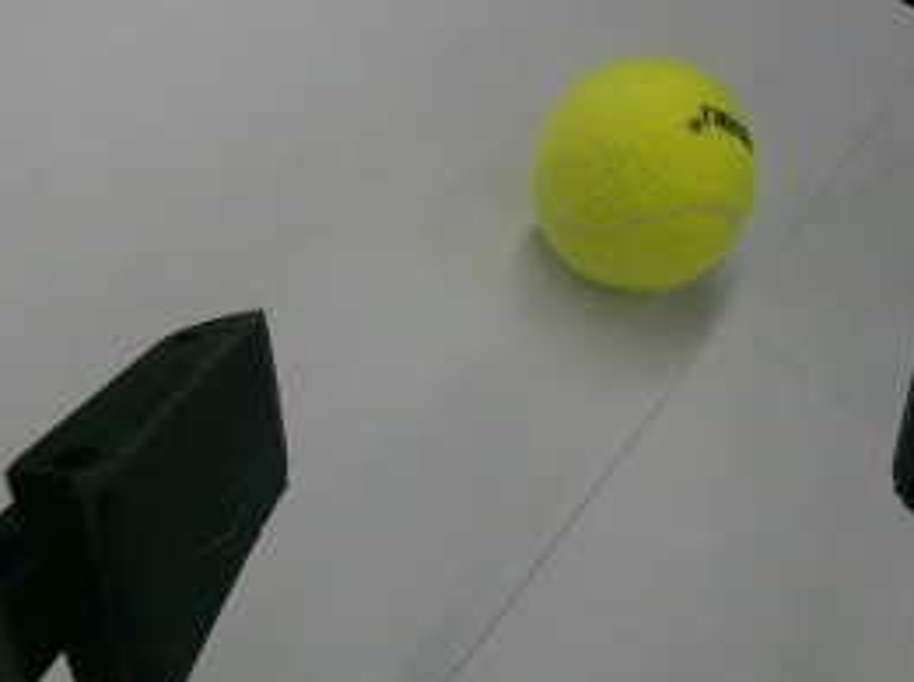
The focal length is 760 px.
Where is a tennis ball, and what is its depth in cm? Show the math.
Pixel: (642, 152)
Edges: (644, 57), (644, 288)
Apparent span = 288 − 57 = 231 px
Physical span ≈ 6.2 cm
Distance from the camera = focal length × physical span ÷ apparent span = 760 × 6.2 ÷ 231 = 20.4 cm
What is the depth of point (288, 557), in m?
0.185
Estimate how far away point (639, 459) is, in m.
0.218
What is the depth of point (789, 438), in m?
0.231
